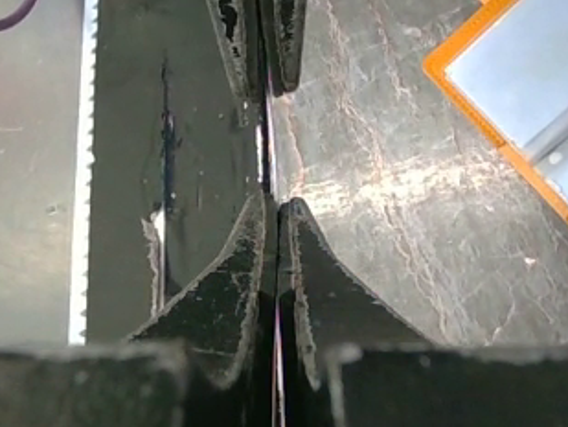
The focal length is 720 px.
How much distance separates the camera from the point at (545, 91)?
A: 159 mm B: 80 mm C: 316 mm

C: 316 mm

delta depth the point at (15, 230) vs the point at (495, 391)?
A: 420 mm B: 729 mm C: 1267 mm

A: 420 mm

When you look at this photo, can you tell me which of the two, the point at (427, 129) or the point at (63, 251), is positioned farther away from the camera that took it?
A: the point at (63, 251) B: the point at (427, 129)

A: the point at (63, 251)

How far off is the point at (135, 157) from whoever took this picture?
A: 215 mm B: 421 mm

B: 421 mm

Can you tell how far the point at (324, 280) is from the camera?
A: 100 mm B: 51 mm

A: 100 mm

